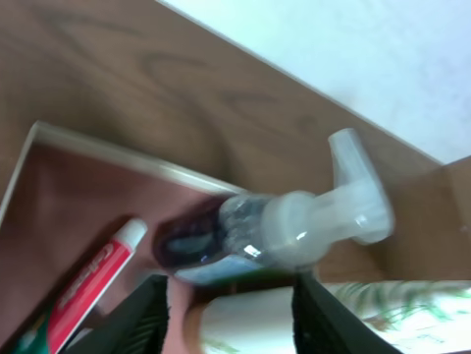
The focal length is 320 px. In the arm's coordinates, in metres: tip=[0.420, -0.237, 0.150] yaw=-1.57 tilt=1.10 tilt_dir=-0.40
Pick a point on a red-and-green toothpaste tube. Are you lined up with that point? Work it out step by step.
Red-and-green toothpaste tube: pixel (42, 340)
Spot straight below the gripper: (81, 319)
Gap right in the image ≈ -0.018 m
Gap up in the image ≈ -0.012 m
Image right, in the arm's axes = (cos(yaw), sin(yaw)) = (cos(-1.57), sin(-1.57)) = (0.001, -1.000)
Image up, in the arm's axes = (-sin(yaw), cos(yaw)) = (1.000, 0.001)
Move = gap right × image right + gap up × image up = -0.018 × (0.001, -1.000) + (-0.012) × (1.000, 0.001) = (-0.012, 0.018) m
Goal = tip + move = (0.420, -0.237) + (-0.012, 0.018) = (0.408, -0.219) m
Distance to move = √((-0.012)² + 0.018²) = 0.022 m
Lined up (within 0.02 m)? 0.022 ≥ 0.02, so no
